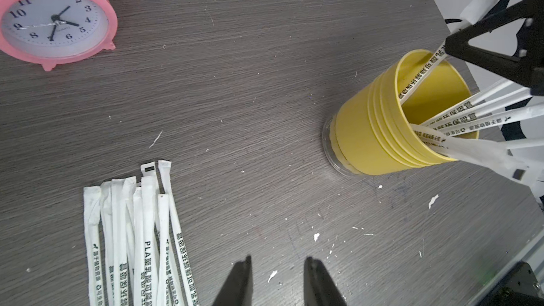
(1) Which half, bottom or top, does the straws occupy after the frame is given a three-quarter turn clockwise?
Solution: top
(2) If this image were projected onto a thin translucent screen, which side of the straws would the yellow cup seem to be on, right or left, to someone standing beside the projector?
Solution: left
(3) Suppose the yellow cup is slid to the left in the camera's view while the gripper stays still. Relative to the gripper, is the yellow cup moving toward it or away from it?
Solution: toward it
